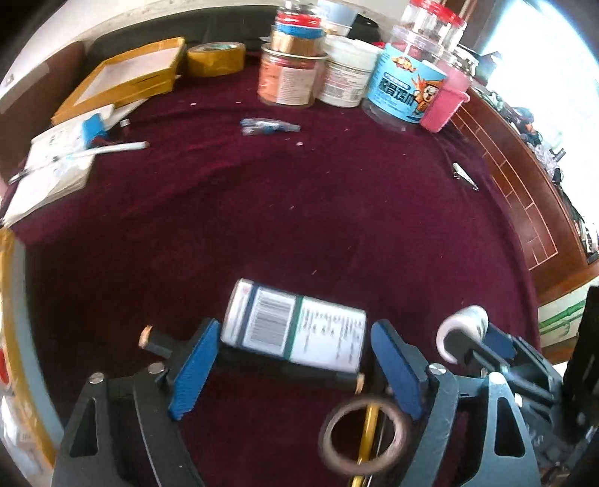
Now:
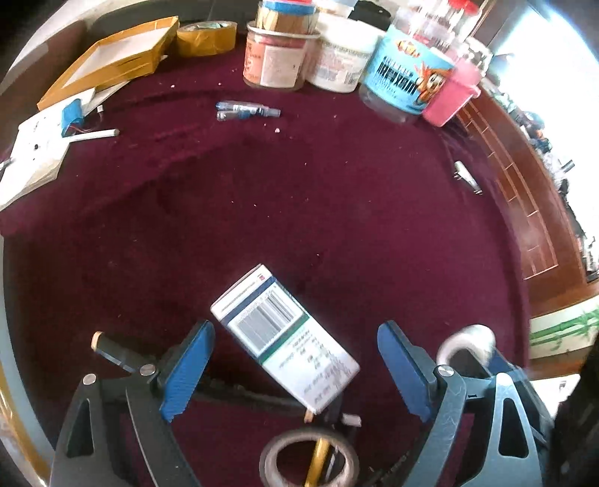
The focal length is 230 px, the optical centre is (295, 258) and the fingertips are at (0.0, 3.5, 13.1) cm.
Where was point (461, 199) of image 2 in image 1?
[462, 196]
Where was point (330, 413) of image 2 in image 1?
[376, 379]
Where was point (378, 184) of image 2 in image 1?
[389, 187]
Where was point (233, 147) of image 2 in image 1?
[262, 158]
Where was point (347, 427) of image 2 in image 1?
[391, 395]
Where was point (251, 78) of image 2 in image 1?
[268, 97]
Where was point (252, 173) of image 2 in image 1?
[284, 180]
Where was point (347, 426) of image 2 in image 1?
[391, 394]
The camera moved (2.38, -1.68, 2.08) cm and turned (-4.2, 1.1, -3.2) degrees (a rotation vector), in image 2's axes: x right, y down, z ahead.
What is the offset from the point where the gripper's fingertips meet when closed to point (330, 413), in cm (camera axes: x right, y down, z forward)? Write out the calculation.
In image 1: (376, 379)
Lens distortion: too large to triangulate
Depth by eye ≈ 11.5 cm
Right of the camera ≈ 2.1 cm
Down from the camera ≈ 9.4 cm
From the fingertips = (right, down, depth) − fingertips = (2.1, 9.4, 11.5) − (0.0, 3.5, 13.1) = (2.1, 5.9, -1.6) cm
If I closed now, would that point be between the fingertips? no
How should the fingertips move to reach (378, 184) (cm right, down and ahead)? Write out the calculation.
In image 1: (389, 187)
Lens distortion: too large to triangulate
Depth by eye ≈ 20.2 cm
Right of the camera ≈ 7.9 cm
Down from the camera ≈ -7.0 cm
From the fingertips = (right, down, depth) − fingertips = (7.9, -7.0, 20.2) − (0.0, 3.5, 13.1) = (7.9, -10.5, 7.1) cm
If I closed now, would that point be between the fingertips? no
